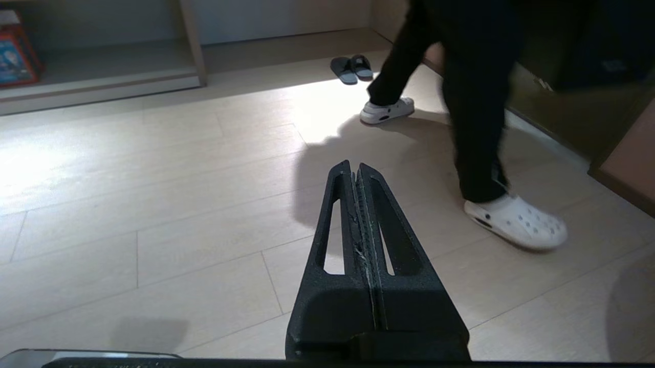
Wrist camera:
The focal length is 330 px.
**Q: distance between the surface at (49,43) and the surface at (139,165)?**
107.2 centimeters

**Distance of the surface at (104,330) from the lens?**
73.1 centimeters

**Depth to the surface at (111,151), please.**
119.9 centimeters

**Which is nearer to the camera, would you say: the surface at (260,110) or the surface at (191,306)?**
the surface at (191,306)

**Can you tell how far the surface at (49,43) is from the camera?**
162.4 centimeters

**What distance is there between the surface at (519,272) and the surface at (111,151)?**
138.3 centimeters

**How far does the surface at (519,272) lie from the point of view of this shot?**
86.1 centimeters

